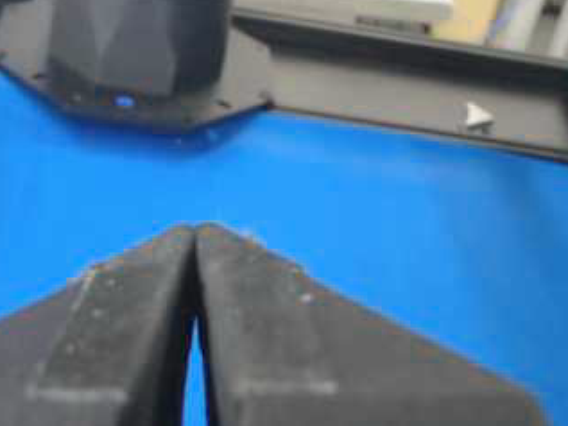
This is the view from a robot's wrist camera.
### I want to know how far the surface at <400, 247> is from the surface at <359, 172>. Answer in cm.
about 9 cm

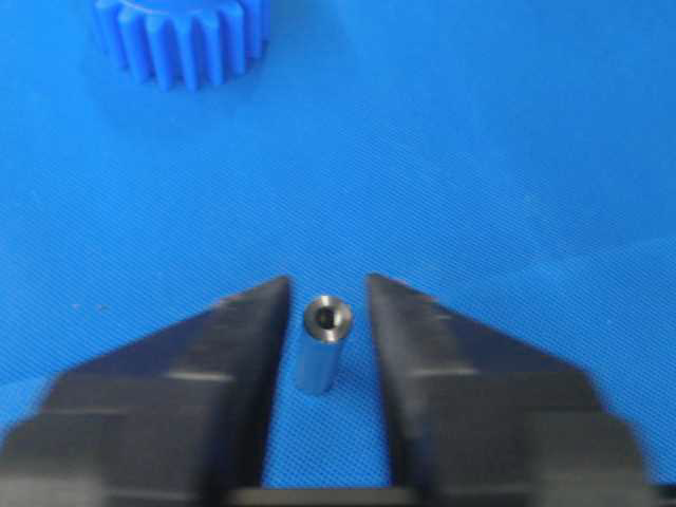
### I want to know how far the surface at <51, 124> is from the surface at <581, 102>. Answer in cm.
about 20 cm

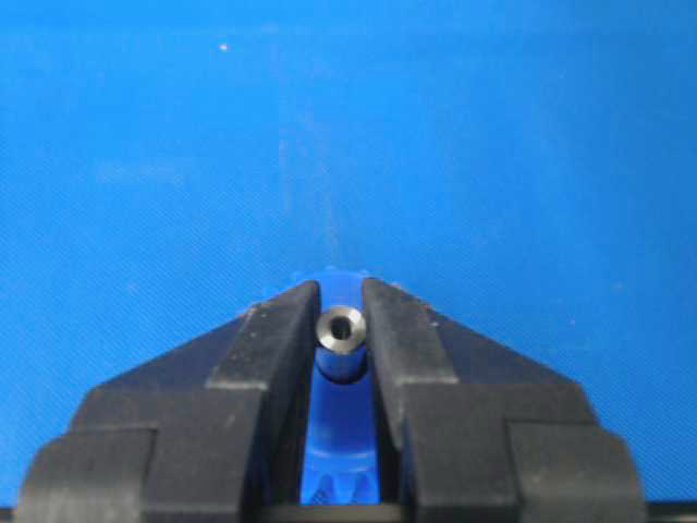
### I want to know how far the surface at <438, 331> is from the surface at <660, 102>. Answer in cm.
about 22 cm

